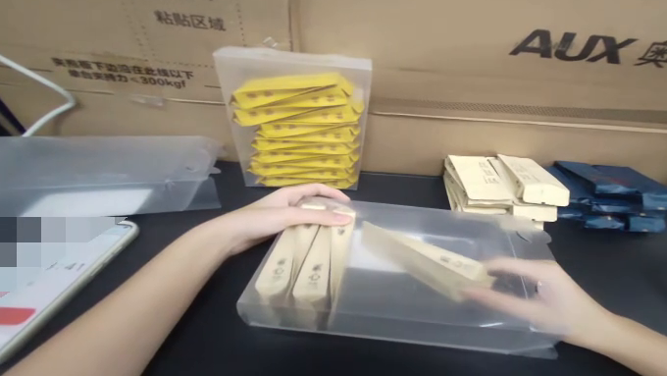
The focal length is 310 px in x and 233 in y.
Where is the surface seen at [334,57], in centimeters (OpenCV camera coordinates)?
(0.4, -17.3, 30.7)

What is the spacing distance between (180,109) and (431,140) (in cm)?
33.1

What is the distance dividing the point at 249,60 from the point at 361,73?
0.108 m

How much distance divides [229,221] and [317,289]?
11.3 centimetres

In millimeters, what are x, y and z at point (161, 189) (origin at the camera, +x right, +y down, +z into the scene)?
(-178, 1, 373)

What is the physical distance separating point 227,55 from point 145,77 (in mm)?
152

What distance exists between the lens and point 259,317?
0.853 ft

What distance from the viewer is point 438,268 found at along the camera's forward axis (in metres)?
0.268

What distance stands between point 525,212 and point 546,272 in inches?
4.71

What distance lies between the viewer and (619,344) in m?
0.210

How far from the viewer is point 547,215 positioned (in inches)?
13.07

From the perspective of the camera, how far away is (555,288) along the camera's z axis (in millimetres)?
232

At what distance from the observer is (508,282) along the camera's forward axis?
0.246 meters

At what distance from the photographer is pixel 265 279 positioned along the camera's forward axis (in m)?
0.251

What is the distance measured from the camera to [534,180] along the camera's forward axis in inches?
13.24

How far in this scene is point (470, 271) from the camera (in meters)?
0.251

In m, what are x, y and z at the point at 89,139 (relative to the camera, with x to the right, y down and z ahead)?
(-0.286, -0.079, 0.433)

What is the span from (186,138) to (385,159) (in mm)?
265
